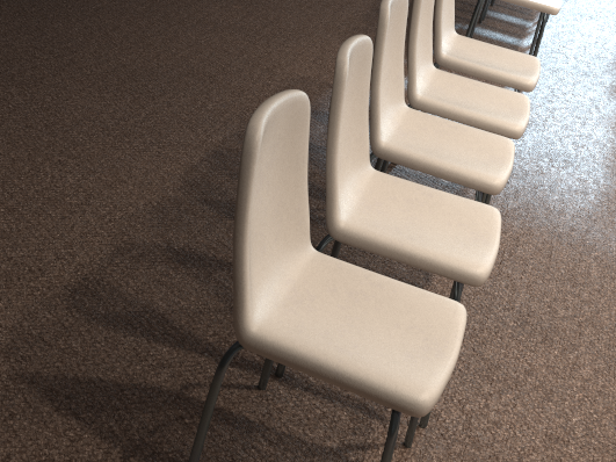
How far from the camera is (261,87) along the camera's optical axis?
15.7 ft

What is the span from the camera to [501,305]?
3465 mm

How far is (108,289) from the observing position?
305 centimetres

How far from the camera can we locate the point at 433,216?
2888mm

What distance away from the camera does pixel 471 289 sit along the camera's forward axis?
139 inches

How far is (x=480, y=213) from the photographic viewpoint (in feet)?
9.64

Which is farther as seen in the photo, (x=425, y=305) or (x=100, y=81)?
(x=100, y=81)

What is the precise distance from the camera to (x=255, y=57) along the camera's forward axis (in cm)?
516

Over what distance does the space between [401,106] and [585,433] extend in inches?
49.5

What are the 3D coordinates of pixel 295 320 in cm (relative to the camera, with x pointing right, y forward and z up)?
(-3, 226, -19)

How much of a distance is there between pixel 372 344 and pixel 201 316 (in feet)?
2.95

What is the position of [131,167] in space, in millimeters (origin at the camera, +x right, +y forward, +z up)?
(-651, 3771, 236)

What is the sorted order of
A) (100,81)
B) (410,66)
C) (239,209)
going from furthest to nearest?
(100,81) > (410,66) > (239,209)

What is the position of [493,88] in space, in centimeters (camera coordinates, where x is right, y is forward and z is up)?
(74, 400, 56)

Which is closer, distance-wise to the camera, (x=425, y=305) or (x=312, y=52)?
(x=425, y=305)

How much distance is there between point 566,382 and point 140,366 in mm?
1286

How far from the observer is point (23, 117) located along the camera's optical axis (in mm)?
3946

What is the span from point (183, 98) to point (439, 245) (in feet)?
6.81

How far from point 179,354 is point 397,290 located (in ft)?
2.36

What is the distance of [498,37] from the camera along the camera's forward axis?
6560 millimetres

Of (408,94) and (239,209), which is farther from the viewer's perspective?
(408,94)

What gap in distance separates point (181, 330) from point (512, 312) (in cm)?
115

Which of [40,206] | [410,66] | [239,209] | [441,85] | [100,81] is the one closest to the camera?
[239,209]
